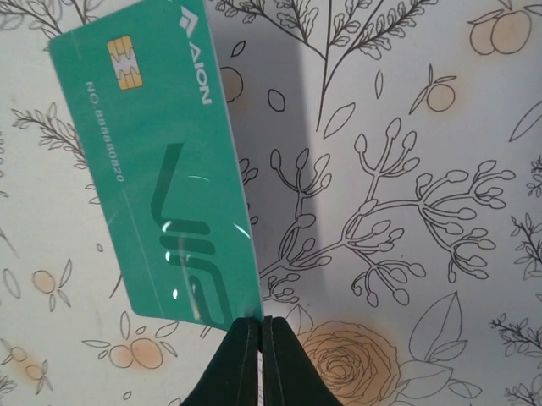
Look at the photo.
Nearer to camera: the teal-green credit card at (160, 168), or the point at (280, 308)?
teal-green credit card at (160, 168)

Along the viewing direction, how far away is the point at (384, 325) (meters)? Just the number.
0.113

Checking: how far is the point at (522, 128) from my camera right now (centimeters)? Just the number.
9.4

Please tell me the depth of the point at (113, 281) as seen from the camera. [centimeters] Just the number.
11.6

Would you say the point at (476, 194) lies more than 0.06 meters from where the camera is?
Yes

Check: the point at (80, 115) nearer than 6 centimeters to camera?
No

